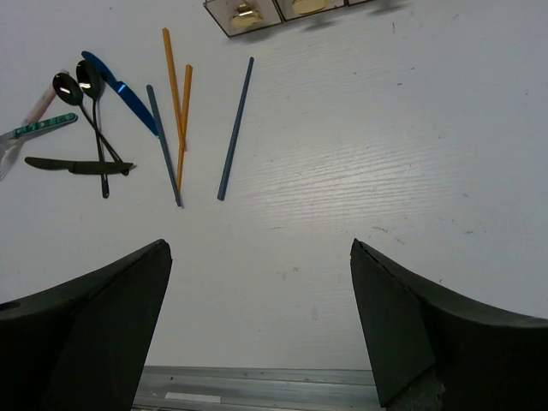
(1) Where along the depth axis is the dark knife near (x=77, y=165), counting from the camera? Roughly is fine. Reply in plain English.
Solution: Approximately 49 centimetres.
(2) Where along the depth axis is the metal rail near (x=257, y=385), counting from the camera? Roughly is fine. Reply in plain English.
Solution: Approximately 37 centimetres.
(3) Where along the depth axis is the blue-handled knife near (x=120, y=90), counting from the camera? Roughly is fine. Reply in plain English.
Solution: Approximately 49 centimetres.
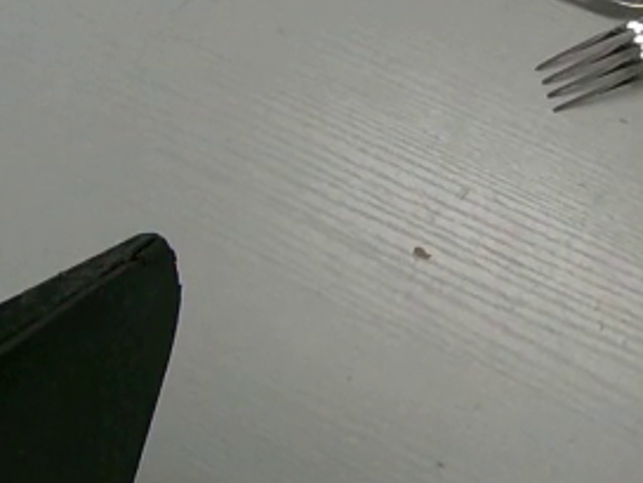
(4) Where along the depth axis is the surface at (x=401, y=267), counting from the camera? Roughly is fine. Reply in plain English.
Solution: Approximately 36 centimetres.
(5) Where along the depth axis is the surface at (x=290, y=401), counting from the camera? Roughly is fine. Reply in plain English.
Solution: Approximately 35 centimetres.
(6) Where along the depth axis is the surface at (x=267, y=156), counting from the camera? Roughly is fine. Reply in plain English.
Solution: Approximately 37 centimetres.
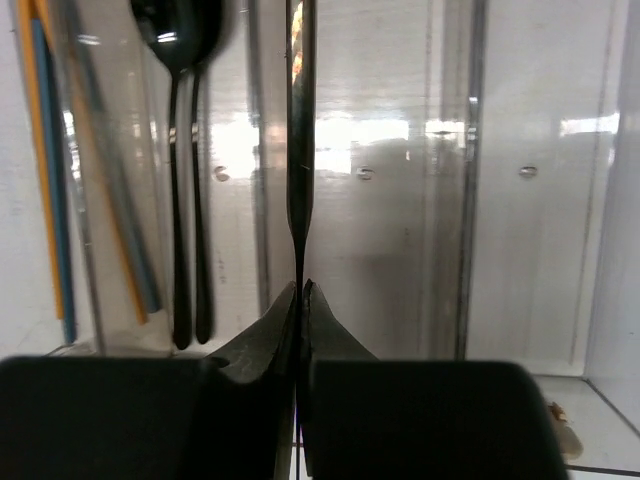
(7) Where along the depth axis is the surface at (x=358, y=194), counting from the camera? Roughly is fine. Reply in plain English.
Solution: Approximately 21 centimetres.
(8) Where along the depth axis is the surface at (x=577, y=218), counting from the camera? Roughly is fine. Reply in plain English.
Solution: Approximately 19 centimetres.
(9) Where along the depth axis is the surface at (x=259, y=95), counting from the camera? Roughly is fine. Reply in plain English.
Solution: Approximately 20 centimetres.
